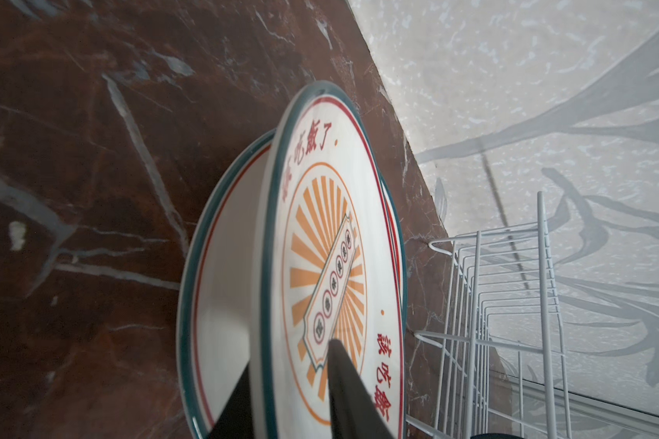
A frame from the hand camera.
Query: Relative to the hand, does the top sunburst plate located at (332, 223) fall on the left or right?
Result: Right.
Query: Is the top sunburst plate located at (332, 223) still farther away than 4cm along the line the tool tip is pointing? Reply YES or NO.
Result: YES.
